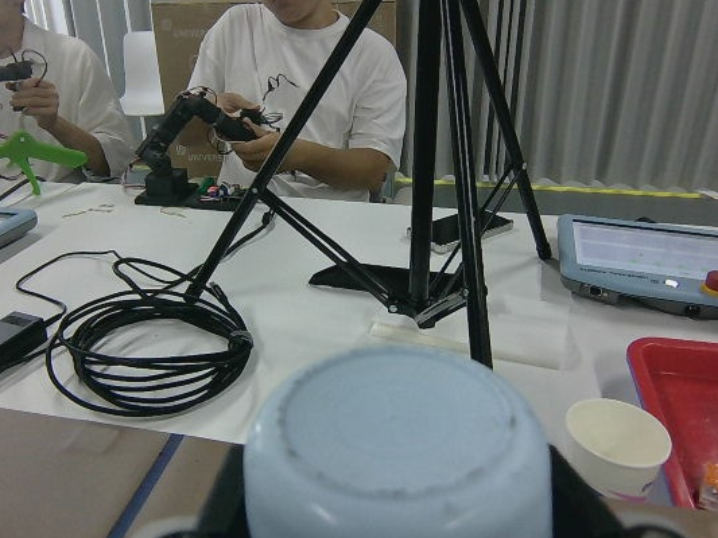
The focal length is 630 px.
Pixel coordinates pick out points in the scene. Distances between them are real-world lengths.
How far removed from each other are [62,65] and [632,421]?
4.906ft

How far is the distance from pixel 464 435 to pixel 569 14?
10.565 feet

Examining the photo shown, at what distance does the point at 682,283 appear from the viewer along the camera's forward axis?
75.9 centimetres

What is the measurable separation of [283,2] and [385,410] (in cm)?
132.7

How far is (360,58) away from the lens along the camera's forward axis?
4.642 ft

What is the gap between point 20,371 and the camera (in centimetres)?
65.8

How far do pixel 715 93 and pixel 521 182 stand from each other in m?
2.747

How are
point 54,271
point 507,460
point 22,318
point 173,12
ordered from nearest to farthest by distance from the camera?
point 507,460
point 22,318
point 54,271
point 173,12

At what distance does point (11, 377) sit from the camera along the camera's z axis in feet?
2.136

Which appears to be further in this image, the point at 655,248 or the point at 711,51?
the point at 711,51

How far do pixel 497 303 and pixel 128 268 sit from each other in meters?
0.505

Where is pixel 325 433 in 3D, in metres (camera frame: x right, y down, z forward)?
(-0.006, 0.032, 0.121)

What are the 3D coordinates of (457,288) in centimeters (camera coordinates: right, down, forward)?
(11.3, 2.2, 72.5)

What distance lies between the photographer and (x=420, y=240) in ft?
2.160

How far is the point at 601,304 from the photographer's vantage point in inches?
30.83

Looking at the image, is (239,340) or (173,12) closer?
(239,340)

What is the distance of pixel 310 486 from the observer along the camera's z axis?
111 millimetres

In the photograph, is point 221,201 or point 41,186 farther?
point 41,186

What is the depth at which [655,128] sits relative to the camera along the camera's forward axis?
3.091 meters

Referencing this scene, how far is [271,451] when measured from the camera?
0.118 metres

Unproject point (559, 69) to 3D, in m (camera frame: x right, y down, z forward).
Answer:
(0.979, -0.977, 3.049)

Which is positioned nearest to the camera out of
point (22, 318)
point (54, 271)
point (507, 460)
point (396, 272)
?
point (507, 460)

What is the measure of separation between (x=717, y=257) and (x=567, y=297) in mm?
214
